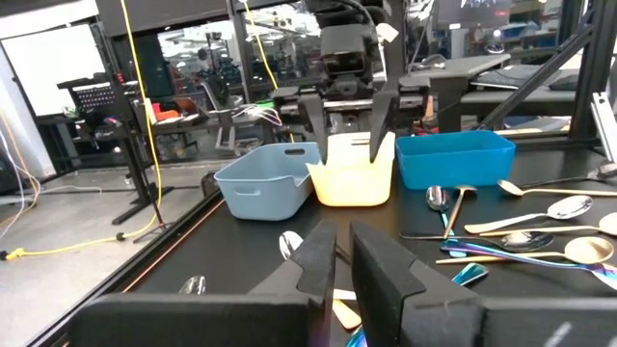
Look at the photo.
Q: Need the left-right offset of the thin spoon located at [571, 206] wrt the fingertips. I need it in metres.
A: 0.332 metres to the right.
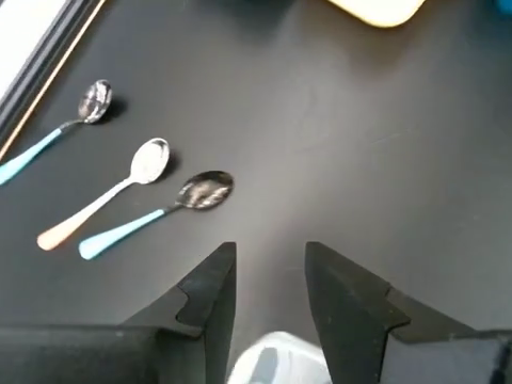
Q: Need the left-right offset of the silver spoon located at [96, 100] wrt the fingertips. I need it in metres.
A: 0.163 metres to the left.
